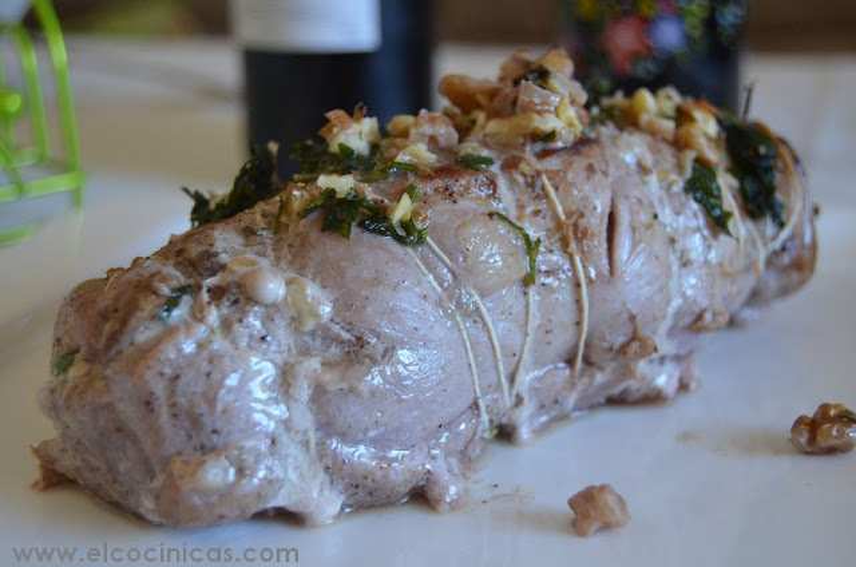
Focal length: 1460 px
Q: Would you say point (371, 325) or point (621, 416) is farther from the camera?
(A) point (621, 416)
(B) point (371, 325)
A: (A) point (621, 416)
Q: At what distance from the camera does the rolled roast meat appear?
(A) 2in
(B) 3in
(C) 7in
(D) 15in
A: (D) 15in
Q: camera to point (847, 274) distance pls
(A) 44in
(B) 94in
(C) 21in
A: (C) 21in
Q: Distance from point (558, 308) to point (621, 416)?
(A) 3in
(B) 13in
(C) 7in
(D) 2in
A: (D) 2in
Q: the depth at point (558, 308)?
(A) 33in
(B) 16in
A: (B) 16in
